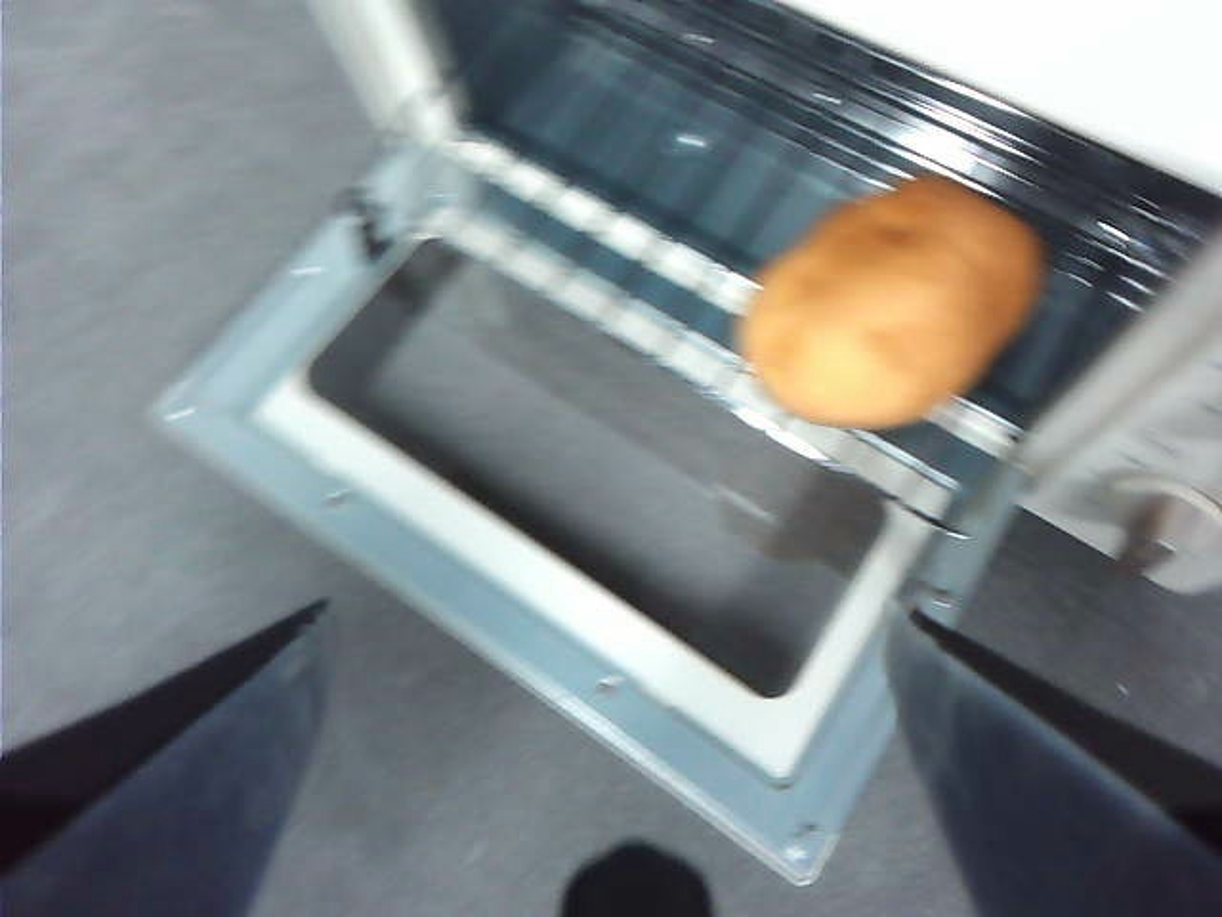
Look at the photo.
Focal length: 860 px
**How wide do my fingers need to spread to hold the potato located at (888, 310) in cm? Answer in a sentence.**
The true width of the potato located at (888, 310) is 8.7 cm.

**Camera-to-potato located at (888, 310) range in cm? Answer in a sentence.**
The camera is separated from the potato located at (888, 310) by 25.1 cm.

